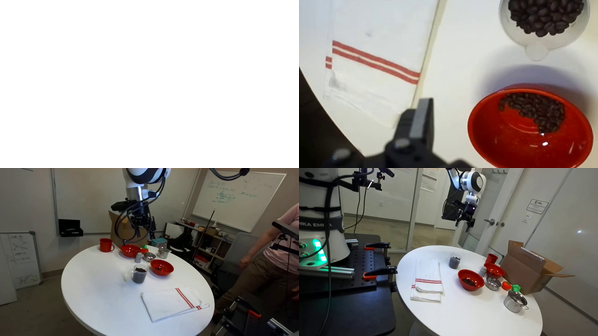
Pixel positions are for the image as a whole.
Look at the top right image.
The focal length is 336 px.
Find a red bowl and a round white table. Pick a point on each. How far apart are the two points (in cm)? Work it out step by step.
Red bowl: at (516, 152), depth ≈ 51.8 cm
Round white table: at (461, 60), depth ≈ 47.8 cm
Gap across the image ≈ 16.4 cm
Depth gap = 51.8 - 47.8 = 4.0 cm
Straight-line distance = √(gap across the image² + depth gap²) = √(16.4² + 4.0²) = 16.9 cm
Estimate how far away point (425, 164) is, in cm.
10.5
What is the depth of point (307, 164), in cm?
221.3
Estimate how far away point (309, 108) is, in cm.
194.7
